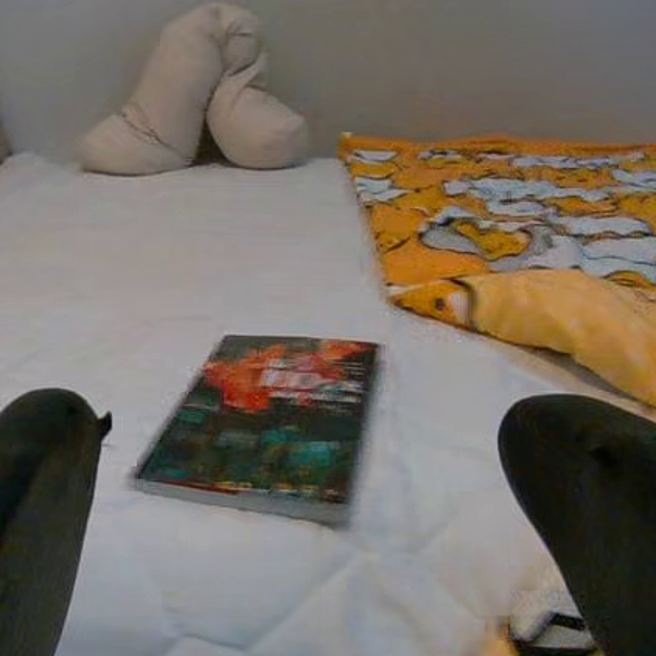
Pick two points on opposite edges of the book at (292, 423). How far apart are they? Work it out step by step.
Real span ≈ 13.9 cm
Opposite edges: (181, 401), (363, 437)
Span in pixels = sqrt((363 - 181)^2 + (437 - 401)^2) = 186 px
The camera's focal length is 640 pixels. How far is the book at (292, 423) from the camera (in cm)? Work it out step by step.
Distance = focal length * real span / span in pixels = 640 * 13.9 / 186 = 47.8 cm
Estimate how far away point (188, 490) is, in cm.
39.3
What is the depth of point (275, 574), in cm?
35.4
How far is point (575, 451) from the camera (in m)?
0.08
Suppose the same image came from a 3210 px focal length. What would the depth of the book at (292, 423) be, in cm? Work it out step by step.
Distance = focal length * real span / span in pixels = 3210 * 13.9 / 186 = 239.9 cm
